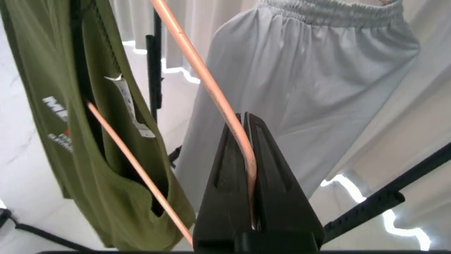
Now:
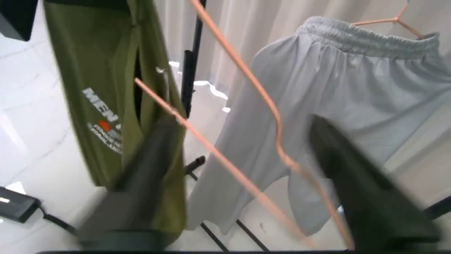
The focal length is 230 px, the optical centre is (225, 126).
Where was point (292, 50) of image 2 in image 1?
[252, 26]
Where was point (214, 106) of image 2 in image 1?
[190, 93]
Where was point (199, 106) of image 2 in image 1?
[173, 95]
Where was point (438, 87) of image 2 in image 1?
[405, 55]
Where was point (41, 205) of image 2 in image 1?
[12, 215]
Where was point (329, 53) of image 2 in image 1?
[292, 27]
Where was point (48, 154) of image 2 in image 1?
[14, 161]
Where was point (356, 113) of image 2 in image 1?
[326, 88]
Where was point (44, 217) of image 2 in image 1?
[17, 227]
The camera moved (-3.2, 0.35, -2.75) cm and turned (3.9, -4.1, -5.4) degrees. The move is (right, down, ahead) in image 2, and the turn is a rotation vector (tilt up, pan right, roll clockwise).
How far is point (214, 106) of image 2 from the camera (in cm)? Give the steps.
Match in image 1: (190, 93)
Lens distortion: small
Without the rotation = (190, 93) rotated by (-3.9, 4.1, 5.4) degrees = (209, 107)
Shift in x = 209 - 214 = -5 px, too small to triangulate
Estimated depth ≈ 175.1 cm
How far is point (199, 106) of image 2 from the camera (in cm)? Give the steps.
Match in image 1: (173, 95)
Lens distortion: small
Without the rotation = (173, 95) rotated by (-3.9, 4.1, 5.4) degrees = (193, 107)
Shift in x = 193 - 199 = -6 px, too small to triangulate
Estimated depth ≈ 171.1 cm
